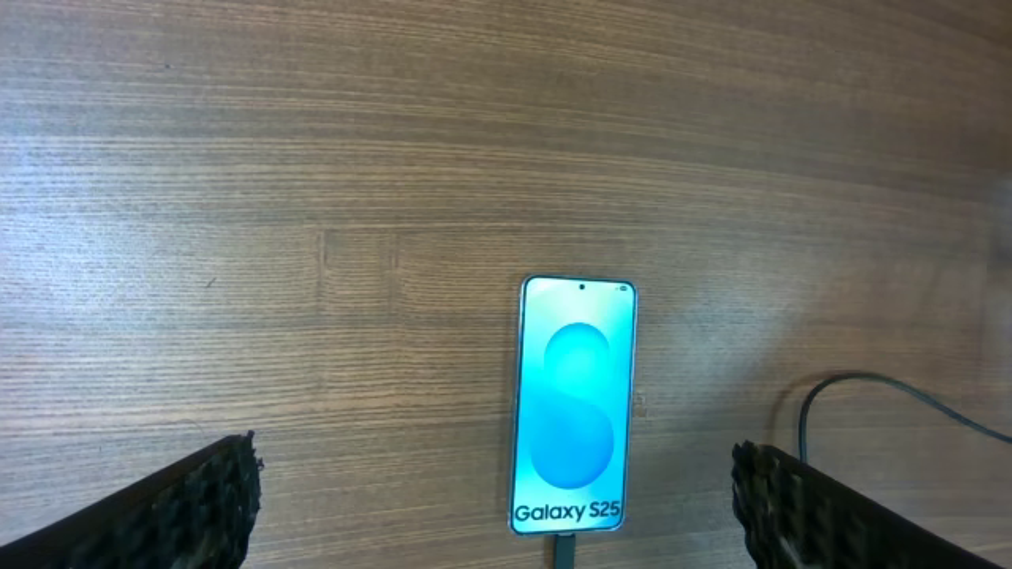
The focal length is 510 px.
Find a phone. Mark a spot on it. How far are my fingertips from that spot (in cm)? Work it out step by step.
Where the fingertips would meet: at (501, 467), depth ≈ 9.5 cm
Phone: at (577, 310), depth ≈ 29.3 cm
Forward = object depth - fingertip depth = 29.3 - 9.5 = 19.8 cm
Right of the fingertips ≈ 4.2 cm
Down from the fingertips ≈ -2.0 cm
Straight-line distance = sqrt(forward^2 + right^2 + down^2) = sqrt(19.8^2 + 4.2^2 + (-2.0)^2) = 20.3 cm
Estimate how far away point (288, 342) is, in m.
0.260
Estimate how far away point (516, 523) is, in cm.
28.4
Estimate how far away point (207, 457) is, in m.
0.081
